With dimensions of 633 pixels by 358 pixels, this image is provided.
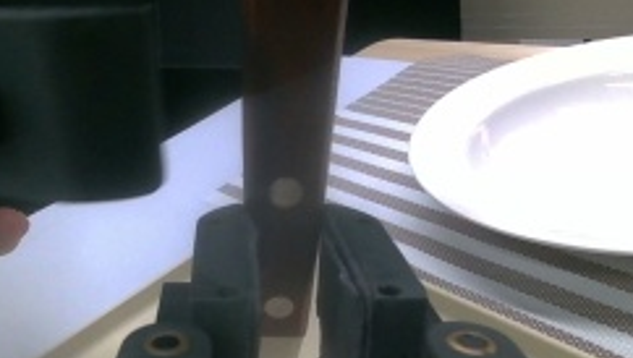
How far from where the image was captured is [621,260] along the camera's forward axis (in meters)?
0.27

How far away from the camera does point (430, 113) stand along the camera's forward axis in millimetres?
364

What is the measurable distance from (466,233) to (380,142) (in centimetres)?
12.9

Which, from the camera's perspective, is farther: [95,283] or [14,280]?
[14,280]

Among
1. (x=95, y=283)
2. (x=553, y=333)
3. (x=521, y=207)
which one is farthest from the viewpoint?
(x=95, y=283)

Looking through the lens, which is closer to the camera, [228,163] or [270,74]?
[270,74]

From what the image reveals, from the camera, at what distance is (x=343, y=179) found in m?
0.39

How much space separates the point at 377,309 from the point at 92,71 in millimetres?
41

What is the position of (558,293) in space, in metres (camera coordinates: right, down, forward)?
(0.104, 0.051, 0.262)

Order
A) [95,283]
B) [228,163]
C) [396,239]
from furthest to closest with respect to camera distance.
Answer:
[228,163], [95,283], [396,239]

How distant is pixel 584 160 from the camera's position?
33.7 centimetres

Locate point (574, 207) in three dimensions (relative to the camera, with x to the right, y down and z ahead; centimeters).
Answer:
(12.6, 1.5, 30.2)

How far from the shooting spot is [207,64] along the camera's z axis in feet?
0.50

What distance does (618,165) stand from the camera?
32.6 centimetres

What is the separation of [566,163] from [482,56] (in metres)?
0.21

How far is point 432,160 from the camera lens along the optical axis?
0.32 meters

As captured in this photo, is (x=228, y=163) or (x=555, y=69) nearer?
(x=555, y=69)

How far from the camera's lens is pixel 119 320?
299 mm

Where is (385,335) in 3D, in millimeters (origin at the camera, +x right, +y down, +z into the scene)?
(8, 19, 68)

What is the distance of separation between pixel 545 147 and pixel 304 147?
0.30 m

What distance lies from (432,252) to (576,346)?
0.280 ft

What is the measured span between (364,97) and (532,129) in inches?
6.38

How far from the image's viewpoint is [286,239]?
0.09 m
